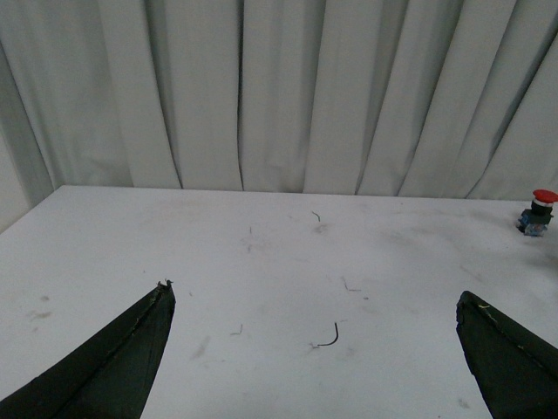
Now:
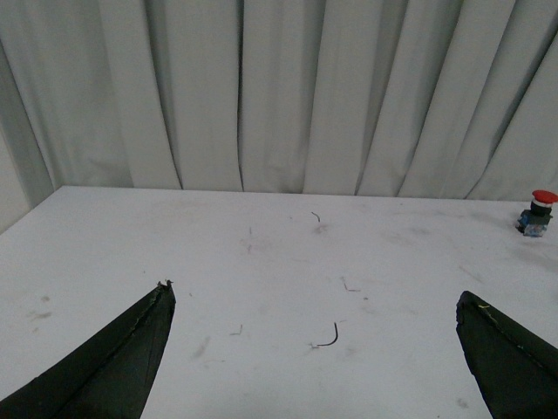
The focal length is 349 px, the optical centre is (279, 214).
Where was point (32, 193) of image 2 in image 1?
[32, 192]
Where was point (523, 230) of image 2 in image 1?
[524, 230]
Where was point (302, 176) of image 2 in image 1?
[303, 176]
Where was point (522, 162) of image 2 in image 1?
[523, 162]
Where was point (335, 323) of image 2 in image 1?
[335, 323]
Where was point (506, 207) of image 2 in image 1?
[507, 206]
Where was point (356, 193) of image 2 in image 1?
[356, 192]
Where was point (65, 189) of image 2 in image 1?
[65, 189]
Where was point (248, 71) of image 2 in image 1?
[248, 70]
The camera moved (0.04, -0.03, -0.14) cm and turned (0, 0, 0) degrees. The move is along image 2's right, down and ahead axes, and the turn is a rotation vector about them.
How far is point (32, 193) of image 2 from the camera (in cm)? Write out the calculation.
Same point in image 1: (32, 192)
Lens distortion: small
Corrected for the turn = (32, 192) rotated by (0, 0, 0) degrees = (32, 192)
Disparity in y = 192 - 193 = -1 px, too small to triangulate
Depth by eye ≈ 63.6 cm
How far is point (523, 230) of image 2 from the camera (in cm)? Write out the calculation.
Same point in image 1: (524, 230)
Lens distortion: small
Corrected for the turn = (524, 230) rotated by (0, 0, 0) degrees = (524, 230)
Disparity in x = 524 - 523 = 1 px, too small to triangulate
Depth by eye ≈ 60.9 cm
